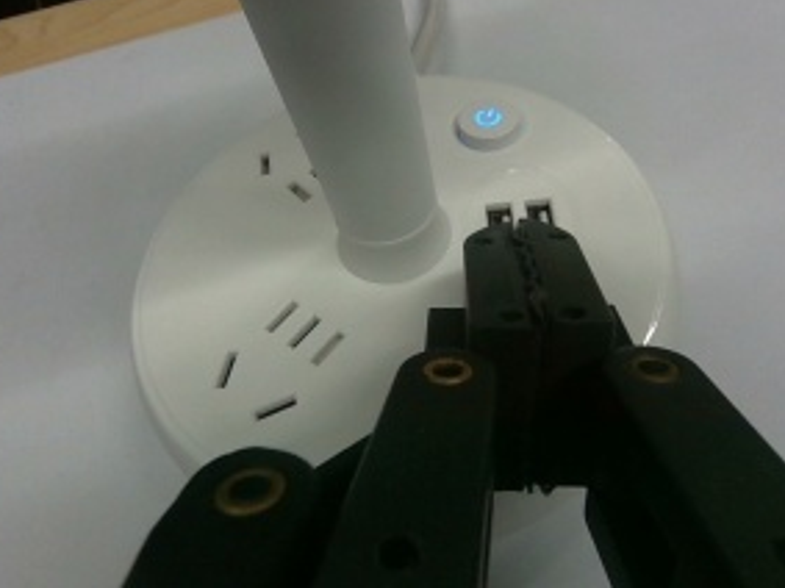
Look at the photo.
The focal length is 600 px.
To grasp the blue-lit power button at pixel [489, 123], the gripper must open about 0.6 inches.
